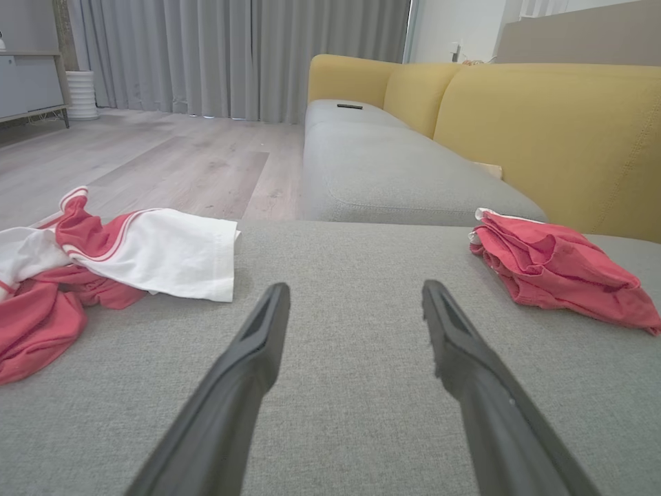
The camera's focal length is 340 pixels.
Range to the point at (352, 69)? Its depth is about 273.8 cm.
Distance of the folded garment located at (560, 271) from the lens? Depth: 29.9 cm.
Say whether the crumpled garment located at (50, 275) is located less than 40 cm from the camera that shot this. yes
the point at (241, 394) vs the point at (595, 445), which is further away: The point at (595, 445) is further.
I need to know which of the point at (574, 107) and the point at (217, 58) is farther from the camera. Farther: the point at (217, 58)
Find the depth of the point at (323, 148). Estimated at 111.6 cm.
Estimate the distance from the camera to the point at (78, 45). Roughly 315.5 cm from the viewpoint.
